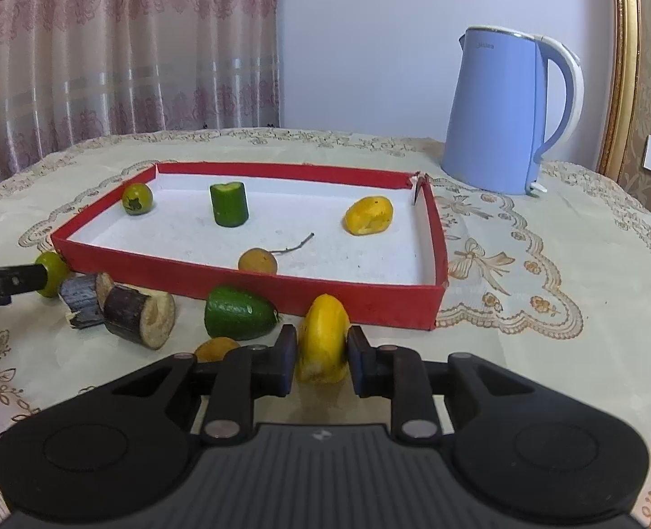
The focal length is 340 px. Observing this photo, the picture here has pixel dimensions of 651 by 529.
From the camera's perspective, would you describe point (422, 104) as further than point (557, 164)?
Yes

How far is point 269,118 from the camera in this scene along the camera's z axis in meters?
1.350

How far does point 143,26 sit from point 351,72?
0.767 metres

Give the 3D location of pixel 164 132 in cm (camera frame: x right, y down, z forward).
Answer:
(-37.0, -30.0, 66.7)

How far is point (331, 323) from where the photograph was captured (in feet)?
0.426

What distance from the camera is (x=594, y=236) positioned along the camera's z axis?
0.317 m

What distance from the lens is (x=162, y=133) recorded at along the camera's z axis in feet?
2.184

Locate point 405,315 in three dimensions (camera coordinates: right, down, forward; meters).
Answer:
(0.047, 0.030, 0.194)

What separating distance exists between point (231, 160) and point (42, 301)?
35.0cm

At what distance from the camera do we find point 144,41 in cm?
78.9

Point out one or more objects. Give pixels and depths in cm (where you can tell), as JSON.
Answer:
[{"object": "green wedge", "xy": [239, 313], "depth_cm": 17.8}, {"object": "tablecloth", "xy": [557, 325], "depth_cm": 19.9}, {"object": "small orange fruit", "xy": [216, 348]}, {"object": "stemmed brown fruit", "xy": [258, 261], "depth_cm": 22.0}, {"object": "upright green cylinder", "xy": [228, 204], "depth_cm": 28.8}, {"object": "small green fruit", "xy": [137, 199], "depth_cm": 30.3}]

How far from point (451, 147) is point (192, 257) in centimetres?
38.1

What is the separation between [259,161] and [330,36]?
92.5 centimetres

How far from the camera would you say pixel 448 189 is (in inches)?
15.84

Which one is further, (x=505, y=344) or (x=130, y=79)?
(x=130, y=79)

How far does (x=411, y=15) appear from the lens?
2.893ft

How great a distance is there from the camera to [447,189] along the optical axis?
39.9 cm

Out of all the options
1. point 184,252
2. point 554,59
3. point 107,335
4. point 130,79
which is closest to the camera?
point 107,335
